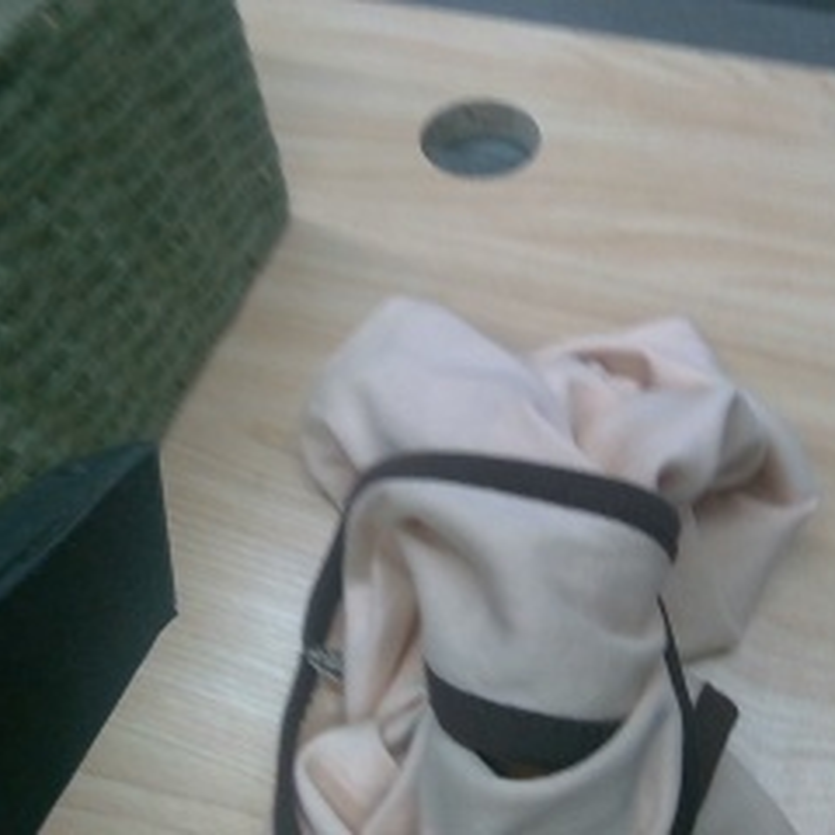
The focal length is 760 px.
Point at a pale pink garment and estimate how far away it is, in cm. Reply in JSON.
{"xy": [506, 582], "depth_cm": 13.3}
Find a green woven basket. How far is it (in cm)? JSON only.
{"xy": [5, 203], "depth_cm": 16.3}
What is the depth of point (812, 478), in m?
0.197
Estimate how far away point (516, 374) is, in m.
0.172
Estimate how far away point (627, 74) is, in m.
0.331
